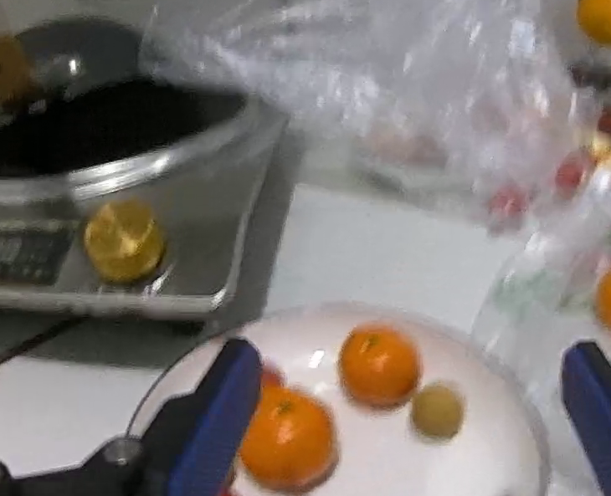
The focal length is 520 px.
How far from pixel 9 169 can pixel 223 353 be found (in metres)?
0.306

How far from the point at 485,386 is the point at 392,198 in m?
0.256

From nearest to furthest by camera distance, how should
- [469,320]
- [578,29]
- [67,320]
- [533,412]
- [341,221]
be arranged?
[533,412], [469,320], [67,320], [341,221], [578,29]

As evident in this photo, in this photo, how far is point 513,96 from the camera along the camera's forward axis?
0.382 m

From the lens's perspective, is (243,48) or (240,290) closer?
(240,290)

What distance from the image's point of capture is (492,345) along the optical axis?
0.272 meters

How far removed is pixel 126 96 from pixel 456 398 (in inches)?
13.85

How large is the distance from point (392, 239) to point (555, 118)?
0.178 metres

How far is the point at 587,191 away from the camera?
0.308m

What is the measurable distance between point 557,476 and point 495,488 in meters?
0.033

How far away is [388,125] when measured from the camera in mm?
422

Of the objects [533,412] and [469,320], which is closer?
[533,412]

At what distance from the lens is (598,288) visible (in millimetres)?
280

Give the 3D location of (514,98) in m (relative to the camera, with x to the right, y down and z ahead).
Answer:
(0.168, -0.123, 0.381)

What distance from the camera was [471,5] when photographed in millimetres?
345

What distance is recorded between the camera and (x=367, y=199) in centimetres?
45.5

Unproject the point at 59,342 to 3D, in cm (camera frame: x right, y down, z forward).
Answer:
(-16.7, 6.3, 31.1)

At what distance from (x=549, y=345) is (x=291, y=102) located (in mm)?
282

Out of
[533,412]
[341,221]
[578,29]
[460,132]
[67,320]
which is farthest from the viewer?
[578,29]

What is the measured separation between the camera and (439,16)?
33.6 cm

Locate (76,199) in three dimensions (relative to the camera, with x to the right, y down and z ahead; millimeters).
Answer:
(-149, -29, 307)

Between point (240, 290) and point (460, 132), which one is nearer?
point (240, 290)

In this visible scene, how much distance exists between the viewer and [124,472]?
0.076 meters
